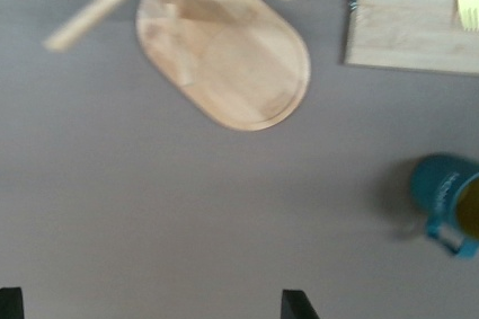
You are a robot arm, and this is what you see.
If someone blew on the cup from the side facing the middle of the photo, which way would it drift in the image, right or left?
right

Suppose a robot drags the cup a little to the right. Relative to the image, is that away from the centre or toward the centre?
away from the centre

